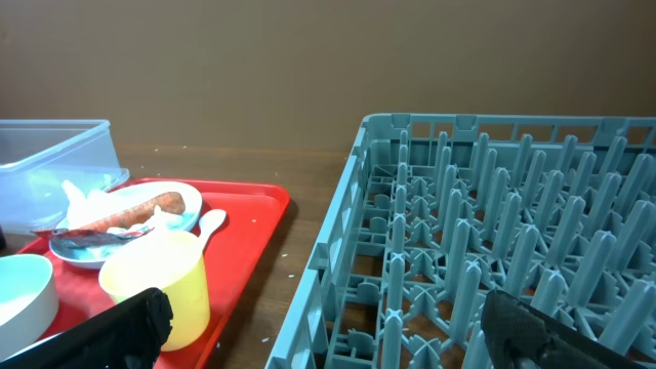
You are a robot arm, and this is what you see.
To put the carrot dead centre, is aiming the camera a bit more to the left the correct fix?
Yes.
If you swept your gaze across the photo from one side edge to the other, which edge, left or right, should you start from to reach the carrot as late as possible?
Right.
